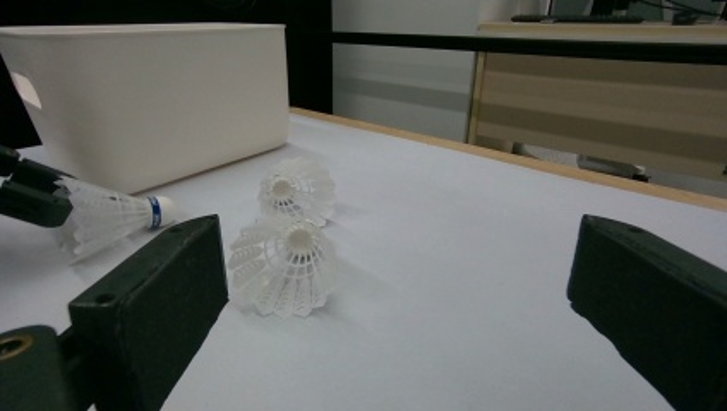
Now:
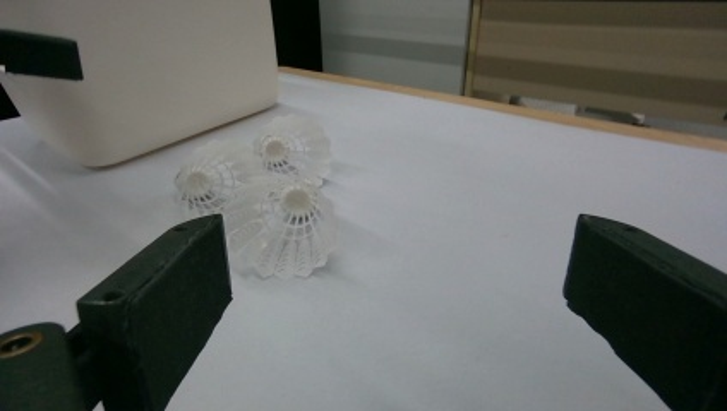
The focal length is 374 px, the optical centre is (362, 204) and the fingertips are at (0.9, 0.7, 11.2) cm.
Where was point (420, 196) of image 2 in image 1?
[421, 240]
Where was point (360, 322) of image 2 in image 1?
[356, 365]
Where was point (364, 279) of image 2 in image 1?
[362, 321]
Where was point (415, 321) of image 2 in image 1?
[411, 365]
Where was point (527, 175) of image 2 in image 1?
[526, 224]
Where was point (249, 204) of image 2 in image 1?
[253, 241]
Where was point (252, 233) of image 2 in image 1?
[255, 270]
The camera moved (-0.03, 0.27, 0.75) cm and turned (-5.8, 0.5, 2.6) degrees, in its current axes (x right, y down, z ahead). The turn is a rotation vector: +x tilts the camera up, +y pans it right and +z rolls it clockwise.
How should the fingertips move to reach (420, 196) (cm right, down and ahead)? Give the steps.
In image 1: (421, 240)
Lens distortion: small
Corrected for the turn = (421, 240) rotated by (5.8, -0.5, -2.6) degrees = (418, 199)
Parallax in y = 199 − 196 = 3 px, too small to triangulate
Depth by eye ≈ 28.7 cm
Right of the camera = (x − centre x) × depth / focal length = (420 − 362) × 28.7 / 374 = 4.5 cm
Down from the camera = (y − centre y) × depth / focal length = (196 − 204) × 28.7 / 374 = -0.6 cm
Offset = (right, down, depth) − fingertips = (4.5, -0.6, 28.7) − (0.9, 0.7, 11.2) = (3.6, -1.3, 17.5) cm
Would closing now pinch that exact spot? no
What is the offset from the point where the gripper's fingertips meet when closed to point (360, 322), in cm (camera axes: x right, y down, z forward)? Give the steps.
In image 1: (356, 365)
Lens distortion: small
Corrected for the turn = (356, 365) rotated by (5.8, -0.5, -2.6) degrees = (359, 322)
Parallax in x = 359 − 360 = -1 px, too small to triangulate
Depth by eye ≈ 18.9 cm
Right of the camera = (x − centre x) × depth / focal length = (360 − 362) × 18.9 / 374 = -0.1 cm
Down from the camera = (y − centre y) × depth / focal length = (322 − 204) × 18.9 / 374 = 6.0 cm
Offset = (right, down, depth) − fingertips = (-0.1, 6.0, 18.9) − (0.9, 0.7, 11.2) = (-1.0, 5.3, 7.7) cm
Would closing now pinch that exact spot? no
